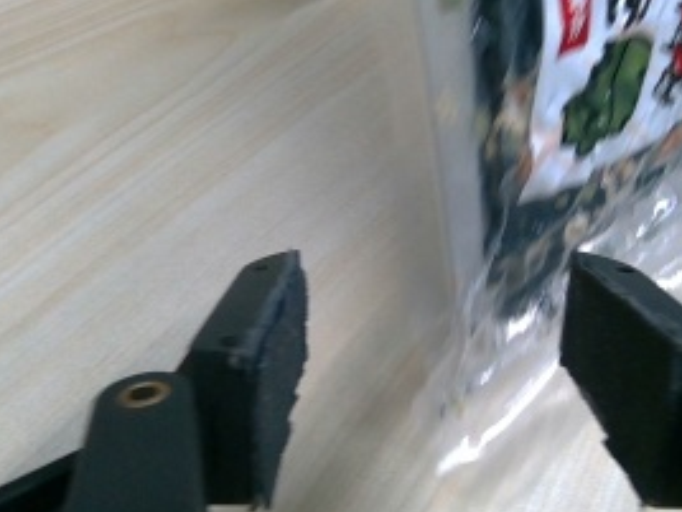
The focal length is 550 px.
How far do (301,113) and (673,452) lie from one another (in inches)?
6.84

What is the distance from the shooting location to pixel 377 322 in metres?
0.173

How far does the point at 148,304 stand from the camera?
161mm

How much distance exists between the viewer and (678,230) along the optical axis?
22.3 cm

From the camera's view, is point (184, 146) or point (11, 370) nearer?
point (11, 370)

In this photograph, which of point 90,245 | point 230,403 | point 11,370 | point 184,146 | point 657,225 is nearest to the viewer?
point 230,403

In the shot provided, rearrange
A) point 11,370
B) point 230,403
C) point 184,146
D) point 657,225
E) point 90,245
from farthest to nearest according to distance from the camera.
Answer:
1. point 657,225
2. point 184,146
3. point 90,245
4. point 11,370
5. point 230,403

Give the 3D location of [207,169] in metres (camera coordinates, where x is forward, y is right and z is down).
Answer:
(0.189, -0.044, -0.029)

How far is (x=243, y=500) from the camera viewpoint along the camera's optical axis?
0.256ft

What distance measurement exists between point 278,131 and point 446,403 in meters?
0.113

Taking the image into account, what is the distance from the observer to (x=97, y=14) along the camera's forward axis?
8.53 inches

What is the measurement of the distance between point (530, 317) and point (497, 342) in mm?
14

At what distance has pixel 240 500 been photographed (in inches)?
3.07

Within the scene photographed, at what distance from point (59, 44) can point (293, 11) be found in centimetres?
9.4

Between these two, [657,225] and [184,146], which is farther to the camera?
[657,225]

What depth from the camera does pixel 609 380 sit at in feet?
0.266

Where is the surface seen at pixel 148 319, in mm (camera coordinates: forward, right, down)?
(159, -53, 18)

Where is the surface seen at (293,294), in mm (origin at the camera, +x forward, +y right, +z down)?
(96, -8, 7)

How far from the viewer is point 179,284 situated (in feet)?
0.544

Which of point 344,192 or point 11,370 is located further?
point 344,192

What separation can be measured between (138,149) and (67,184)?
2.5cm

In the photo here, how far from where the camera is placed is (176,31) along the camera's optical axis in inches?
8.68

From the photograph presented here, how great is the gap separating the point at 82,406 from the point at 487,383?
0.371 feet
